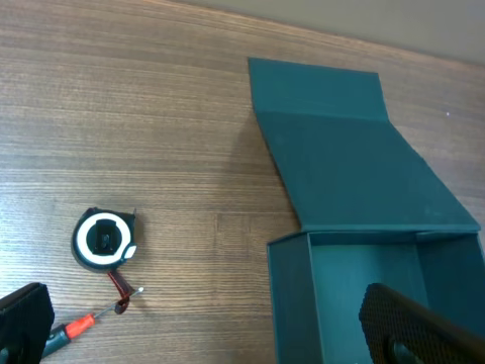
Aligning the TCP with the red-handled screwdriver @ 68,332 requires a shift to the left.
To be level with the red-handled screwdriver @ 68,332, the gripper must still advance 12.2 cm.
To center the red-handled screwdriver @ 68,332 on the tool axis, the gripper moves 11.9 cm to the left and 16.4 cm down.
